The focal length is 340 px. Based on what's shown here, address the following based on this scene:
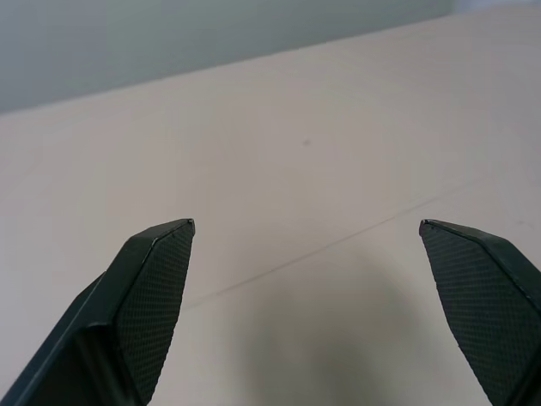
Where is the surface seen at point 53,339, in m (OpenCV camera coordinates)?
(-0.036, 0.023, 0.056)

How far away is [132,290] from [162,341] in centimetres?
2.0

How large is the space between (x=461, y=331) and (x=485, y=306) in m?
0.013

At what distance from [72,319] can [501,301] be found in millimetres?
81

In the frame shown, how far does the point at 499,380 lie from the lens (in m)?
0.067

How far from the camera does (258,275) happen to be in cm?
23.7

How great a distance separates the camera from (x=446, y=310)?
8.8 cm

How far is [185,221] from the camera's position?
97mm

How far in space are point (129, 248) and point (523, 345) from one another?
80mm

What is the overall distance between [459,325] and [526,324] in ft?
0.073

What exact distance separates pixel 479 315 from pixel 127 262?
76 millimetres

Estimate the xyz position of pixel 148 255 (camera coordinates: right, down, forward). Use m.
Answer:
(-0.026, 0.011, 0.071)

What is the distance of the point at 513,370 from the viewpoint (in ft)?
0.209

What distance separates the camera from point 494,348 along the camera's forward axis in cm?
6.8

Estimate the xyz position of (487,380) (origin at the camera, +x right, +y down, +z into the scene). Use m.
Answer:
(0.046, 0.038, 0.071)

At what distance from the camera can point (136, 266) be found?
0.067 m

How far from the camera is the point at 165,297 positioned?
0.257ft

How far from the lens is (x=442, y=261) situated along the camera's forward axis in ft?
0.297
